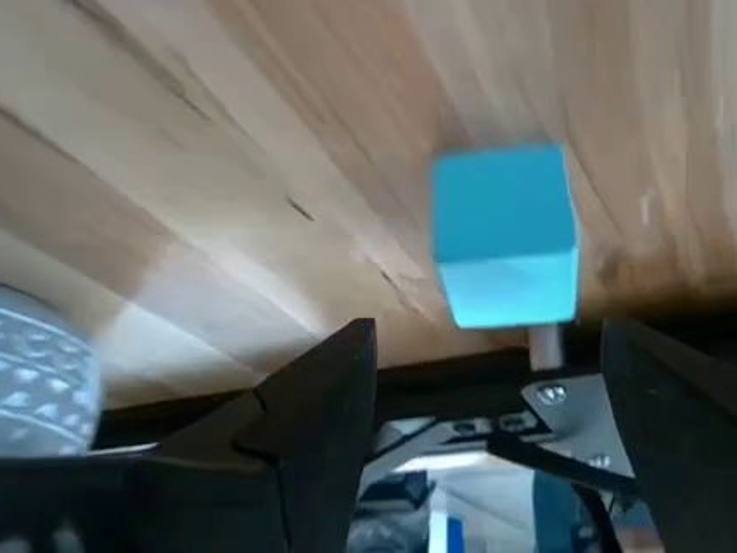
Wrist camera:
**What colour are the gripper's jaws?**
The gripper's jaws are black.

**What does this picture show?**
A close view from a robot's gripper shows its dark jaws near a bright blue block at a wooden surface, with a pale textured object at the left edge.

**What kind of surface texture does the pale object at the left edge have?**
It has a raised, bumpy pattern of small repeated shapes.

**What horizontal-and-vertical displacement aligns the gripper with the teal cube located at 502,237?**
Right 0.1 centimeters, up 1.8 centimeters.

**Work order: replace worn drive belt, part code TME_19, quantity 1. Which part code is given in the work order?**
The part code is TME_19.

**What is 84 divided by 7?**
84 divided by 7 is 12.

